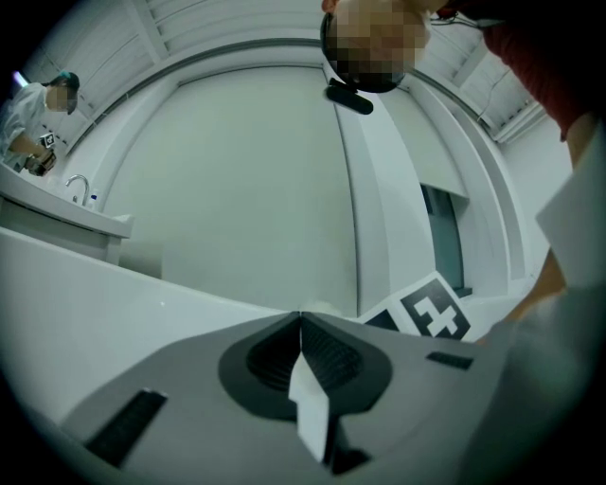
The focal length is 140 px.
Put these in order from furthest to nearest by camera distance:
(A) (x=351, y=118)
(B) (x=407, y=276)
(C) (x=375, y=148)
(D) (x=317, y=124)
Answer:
(D) (x=317, y=124), (A) (x=351, y=118), (C) (x=375, y=148), (B) (x=407, y=276)

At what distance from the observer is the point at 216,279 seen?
45.1 centimetres

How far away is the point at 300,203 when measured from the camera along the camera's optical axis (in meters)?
0.543

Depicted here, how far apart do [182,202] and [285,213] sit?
1.495 feet

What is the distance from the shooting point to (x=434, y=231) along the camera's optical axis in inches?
40.42

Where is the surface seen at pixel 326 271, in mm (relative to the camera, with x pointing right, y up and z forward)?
(81, -101, 506)

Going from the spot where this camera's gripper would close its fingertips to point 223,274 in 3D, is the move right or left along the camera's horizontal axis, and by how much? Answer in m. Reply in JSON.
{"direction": "left", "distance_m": 0.289}

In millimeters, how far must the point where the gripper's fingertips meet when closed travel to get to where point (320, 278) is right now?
399

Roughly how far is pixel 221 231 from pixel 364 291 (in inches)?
22.52

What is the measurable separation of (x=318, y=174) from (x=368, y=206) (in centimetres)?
25.8

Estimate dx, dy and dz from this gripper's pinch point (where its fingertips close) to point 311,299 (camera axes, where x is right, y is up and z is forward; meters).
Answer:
(0.021, -0.146, 0.373)

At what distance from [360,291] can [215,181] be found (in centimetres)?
73.9

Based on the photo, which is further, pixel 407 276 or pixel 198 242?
pixel 198 242

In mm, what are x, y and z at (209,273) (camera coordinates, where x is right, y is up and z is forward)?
(-337, -107, 452)

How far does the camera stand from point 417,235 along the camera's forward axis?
387mm

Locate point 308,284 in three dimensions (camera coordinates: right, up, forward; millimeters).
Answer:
(15, -145, 490)

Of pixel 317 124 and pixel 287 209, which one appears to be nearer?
pixel 287 209

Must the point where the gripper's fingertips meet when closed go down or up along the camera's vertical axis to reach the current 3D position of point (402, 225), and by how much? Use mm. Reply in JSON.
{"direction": "up", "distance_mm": 108}

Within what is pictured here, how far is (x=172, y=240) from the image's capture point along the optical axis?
17.89 inches

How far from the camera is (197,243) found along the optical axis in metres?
0.466

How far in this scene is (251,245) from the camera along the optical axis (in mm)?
490

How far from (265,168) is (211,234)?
35.0 centimetres

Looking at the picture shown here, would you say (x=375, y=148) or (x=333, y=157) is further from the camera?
(x=333, y=157)

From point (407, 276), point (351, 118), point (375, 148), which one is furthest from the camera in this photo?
point (351, 118)

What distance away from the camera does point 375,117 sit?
500mm

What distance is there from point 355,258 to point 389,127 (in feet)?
2.071

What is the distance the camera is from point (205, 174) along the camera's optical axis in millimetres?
522
